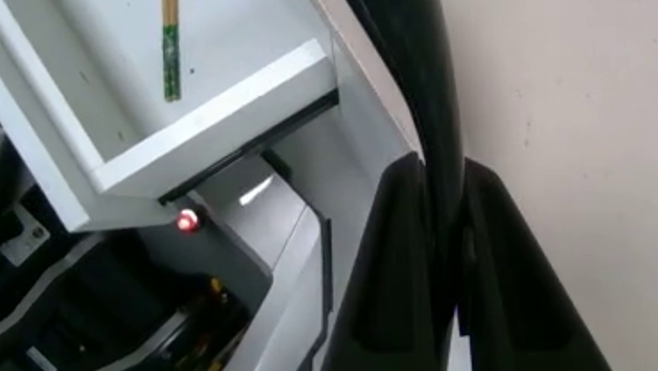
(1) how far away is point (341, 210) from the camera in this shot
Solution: Approximately 87cm.
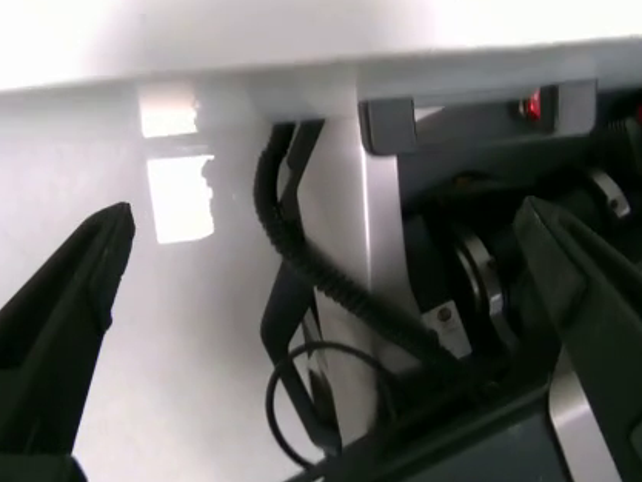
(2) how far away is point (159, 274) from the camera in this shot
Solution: Approximately 57cm.
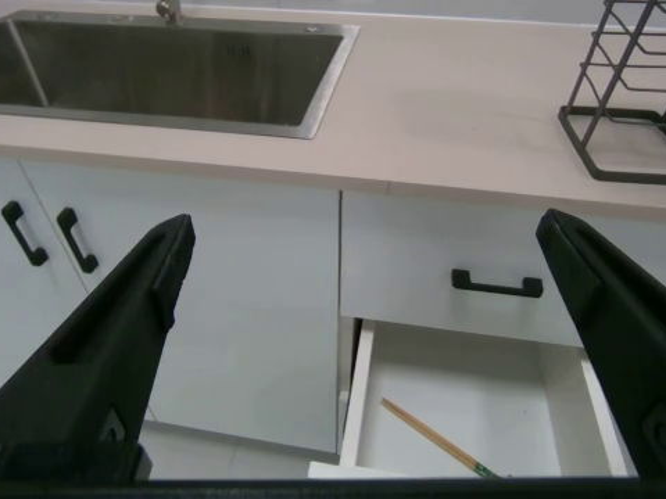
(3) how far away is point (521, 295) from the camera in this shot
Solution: Approximately 50cm.
